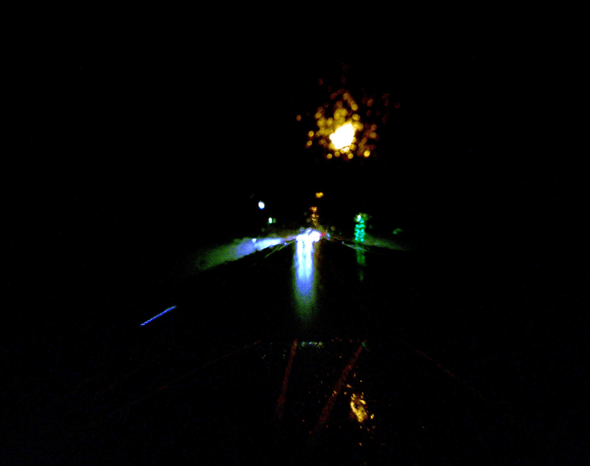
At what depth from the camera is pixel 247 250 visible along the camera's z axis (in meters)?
14.1

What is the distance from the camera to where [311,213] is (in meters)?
37.2

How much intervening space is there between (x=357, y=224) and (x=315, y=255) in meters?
12.9

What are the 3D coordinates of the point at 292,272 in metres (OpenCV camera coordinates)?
(-0.14, 1.58, 8.73)

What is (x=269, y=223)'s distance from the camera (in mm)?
23642

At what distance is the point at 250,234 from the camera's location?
616 inches

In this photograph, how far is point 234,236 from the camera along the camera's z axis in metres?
11.9

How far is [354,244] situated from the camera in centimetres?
2251

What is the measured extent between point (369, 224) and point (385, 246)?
5.17 meters

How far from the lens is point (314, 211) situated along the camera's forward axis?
32768mm

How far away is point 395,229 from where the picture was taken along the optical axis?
14658 millimetres

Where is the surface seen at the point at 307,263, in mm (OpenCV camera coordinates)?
(595, 1506, 11222)

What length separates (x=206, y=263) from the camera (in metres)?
8.18

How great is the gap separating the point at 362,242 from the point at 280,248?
9.18m

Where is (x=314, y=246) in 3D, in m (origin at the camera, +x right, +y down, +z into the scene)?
(2.07, 1.28, 23.08)

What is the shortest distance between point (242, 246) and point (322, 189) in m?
7.61
